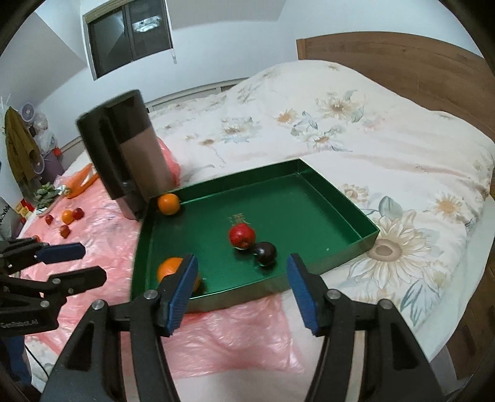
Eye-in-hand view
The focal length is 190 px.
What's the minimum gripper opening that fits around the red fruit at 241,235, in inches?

1.2

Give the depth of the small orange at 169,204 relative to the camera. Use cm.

30.2

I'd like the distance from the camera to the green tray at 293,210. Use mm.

287

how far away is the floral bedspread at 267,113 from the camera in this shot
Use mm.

648

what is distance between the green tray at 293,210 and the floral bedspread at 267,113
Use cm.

50.7

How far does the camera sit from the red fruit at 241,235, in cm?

22.3

